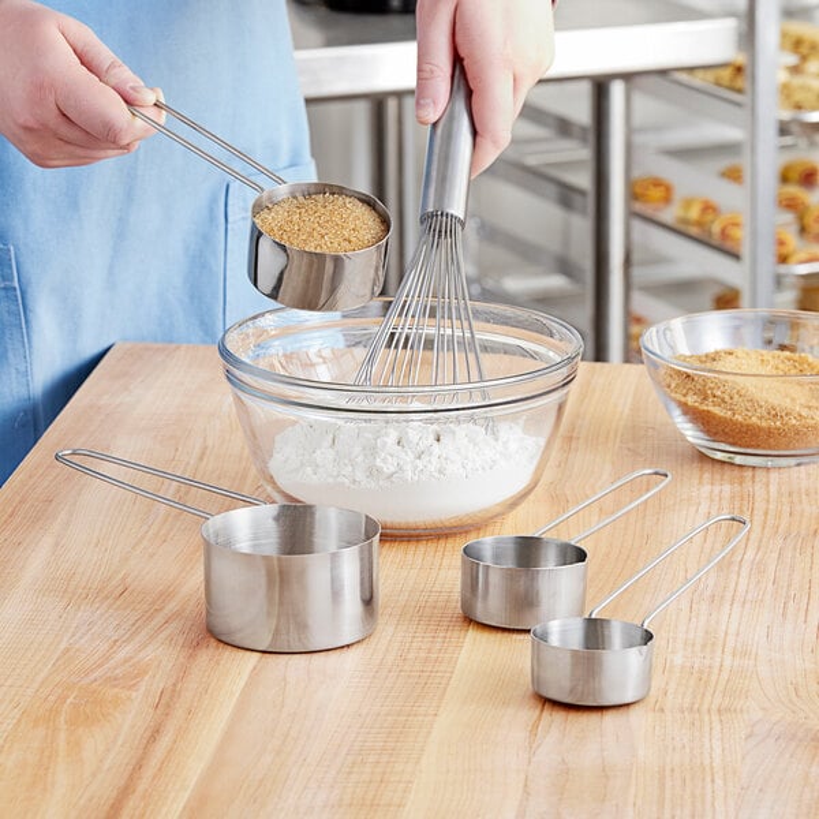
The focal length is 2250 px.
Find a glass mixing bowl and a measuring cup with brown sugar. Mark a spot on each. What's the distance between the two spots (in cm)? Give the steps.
Glass mixing bowl: pixel (399, 425), depth ≈ 114.3 cm
Measuring cup with brown sugar: pixel (298, 234), depth ≈ 119.1 cm
Difference in the image plane ≈ 11.4 cm
Depth difference = 119.1 − 114.3 = 4.8 cm
Straight-line distance = √(difference in the image plane² + depth difference²) = √(11.4² + 4.8²) = 12.4 cm
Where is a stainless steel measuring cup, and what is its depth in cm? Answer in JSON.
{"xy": [276, 567], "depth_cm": 102.4}
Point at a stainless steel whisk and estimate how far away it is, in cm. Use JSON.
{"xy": [434, 270], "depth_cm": 120.4}
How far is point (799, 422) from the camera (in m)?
1.250
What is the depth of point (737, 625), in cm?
107.6
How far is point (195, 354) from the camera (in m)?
1.464
